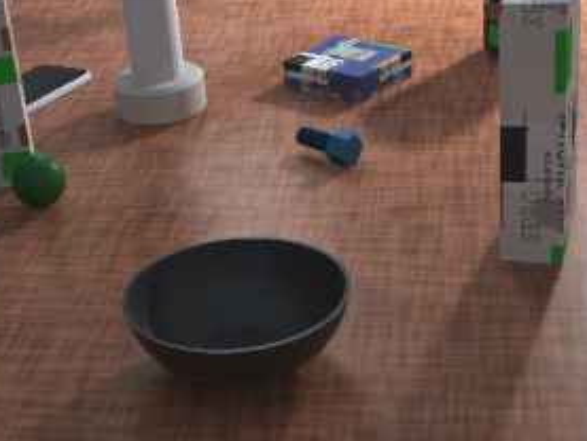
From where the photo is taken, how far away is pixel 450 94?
1.136 metres

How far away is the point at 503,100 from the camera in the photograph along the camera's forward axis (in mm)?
821

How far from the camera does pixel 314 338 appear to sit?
727 mm

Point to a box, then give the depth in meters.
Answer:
(539, 109), 0.817 meters

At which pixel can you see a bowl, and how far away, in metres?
(238, 308), 0.824 metres

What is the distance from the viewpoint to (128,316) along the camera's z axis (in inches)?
29.50

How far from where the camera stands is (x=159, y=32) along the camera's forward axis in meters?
1.101

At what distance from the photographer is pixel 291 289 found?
818mm

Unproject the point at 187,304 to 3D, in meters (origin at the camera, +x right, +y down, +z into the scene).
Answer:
(-0.067, 0.053, 0.817)

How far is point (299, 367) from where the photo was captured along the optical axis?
75.0cm

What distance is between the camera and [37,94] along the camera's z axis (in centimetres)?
119.8

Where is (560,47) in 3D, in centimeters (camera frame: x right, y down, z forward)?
(15.8, -10.3, 79.5)
